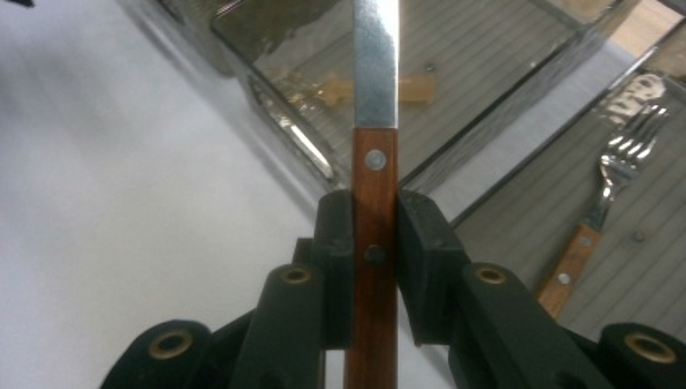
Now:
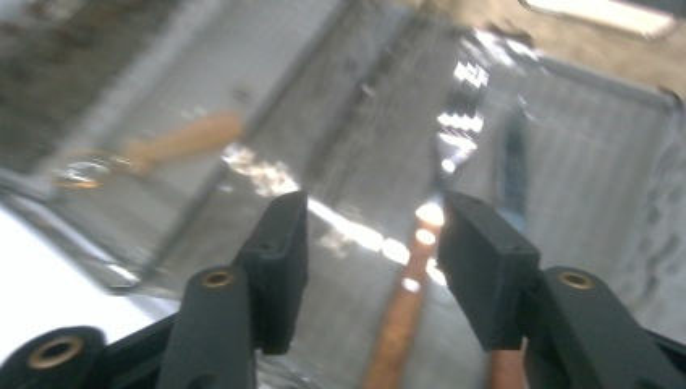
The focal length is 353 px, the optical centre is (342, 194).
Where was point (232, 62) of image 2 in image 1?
[428, 36]
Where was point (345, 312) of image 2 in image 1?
hidden
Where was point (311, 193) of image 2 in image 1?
[478, 171]
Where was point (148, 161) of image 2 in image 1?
[341, 97]
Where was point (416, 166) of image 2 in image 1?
[578, 179]
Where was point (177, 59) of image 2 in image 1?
hidden
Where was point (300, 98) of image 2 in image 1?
[484, 87]
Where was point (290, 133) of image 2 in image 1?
[469, 115]
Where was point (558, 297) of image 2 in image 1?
on the gripper
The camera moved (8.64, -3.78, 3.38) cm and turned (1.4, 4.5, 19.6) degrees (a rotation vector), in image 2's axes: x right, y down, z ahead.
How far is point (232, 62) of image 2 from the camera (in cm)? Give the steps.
Same point in image 1: (428, 36)
Lens distortion: small
Without the rotation = (428, 36) rotated by (-1.4, -4.5, -19.6) degrees = (344, 33)
Shift in x = 344 − 232 = 112 px
Pixels from centre = 344 − 342 = 2 px
Depth = (focal length × move right − pixels from centre × move ahead) / shift = (353 × 8.64 − 2 × 3.38) / 112 = (3049.92 − 6.76) / 112 = 3043.16 / 112 = 27.2 cm
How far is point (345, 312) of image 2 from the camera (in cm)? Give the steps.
Same point in image 1: hidden, so can't triangulate
Depth by eye ≈ 19.4 cm
